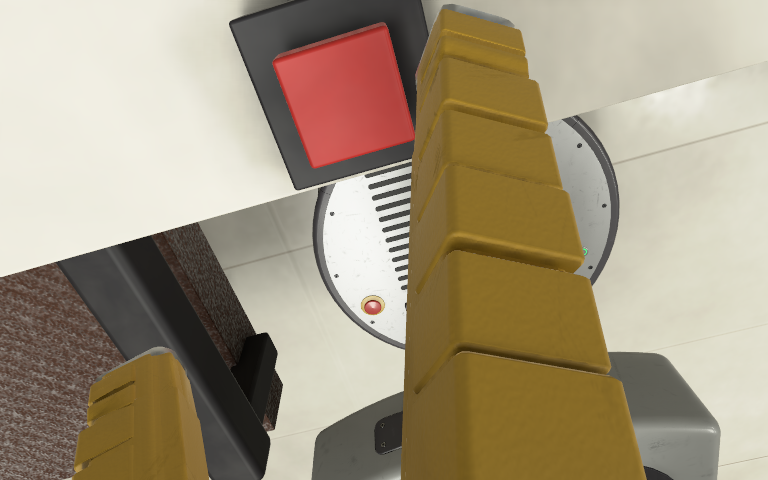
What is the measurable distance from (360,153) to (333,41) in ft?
0.159

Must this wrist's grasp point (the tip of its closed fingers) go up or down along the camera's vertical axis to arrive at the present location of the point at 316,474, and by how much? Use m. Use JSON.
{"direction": "down", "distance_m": 0.169}

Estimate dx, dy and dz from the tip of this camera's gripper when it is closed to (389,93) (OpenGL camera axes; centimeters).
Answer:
(0.4, 8.2, -7.2)

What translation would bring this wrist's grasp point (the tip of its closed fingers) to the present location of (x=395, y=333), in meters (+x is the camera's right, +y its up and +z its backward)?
(0.025, -0.172, -0.871)

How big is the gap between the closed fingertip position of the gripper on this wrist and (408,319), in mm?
68

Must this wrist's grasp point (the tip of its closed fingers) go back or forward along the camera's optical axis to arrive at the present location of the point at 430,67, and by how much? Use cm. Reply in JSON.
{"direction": "back", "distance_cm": 5.2}

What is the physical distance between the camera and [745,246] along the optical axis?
1.240 metres

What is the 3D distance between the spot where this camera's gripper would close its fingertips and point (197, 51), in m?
0.185

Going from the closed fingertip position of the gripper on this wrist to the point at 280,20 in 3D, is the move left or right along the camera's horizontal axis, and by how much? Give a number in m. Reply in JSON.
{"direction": "left", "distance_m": 0.045}

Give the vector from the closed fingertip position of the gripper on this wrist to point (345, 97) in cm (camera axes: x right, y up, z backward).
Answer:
(-1.5, 8.0, -7.2)

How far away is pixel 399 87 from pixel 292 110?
0.047m

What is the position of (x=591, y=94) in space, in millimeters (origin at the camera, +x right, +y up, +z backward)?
(113, 80, -270)

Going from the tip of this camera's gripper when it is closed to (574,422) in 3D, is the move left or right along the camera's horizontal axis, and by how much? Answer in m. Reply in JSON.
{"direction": "right", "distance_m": 0.018}

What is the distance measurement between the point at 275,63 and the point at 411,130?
0.064m

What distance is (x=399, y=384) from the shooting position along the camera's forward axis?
1.417m

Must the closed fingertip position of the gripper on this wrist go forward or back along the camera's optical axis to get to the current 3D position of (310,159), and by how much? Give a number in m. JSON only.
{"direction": "forward", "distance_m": 0.084}

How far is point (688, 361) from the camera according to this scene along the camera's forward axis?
55.96 inches

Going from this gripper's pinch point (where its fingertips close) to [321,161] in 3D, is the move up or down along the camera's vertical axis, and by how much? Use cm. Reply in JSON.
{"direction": "up", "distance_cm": 5.5}

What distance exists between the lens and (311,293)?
1.253m

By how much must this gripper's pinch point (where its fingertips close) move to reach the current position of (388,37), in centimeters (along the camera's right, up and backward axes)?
(0.3, 10.2, -6.1)
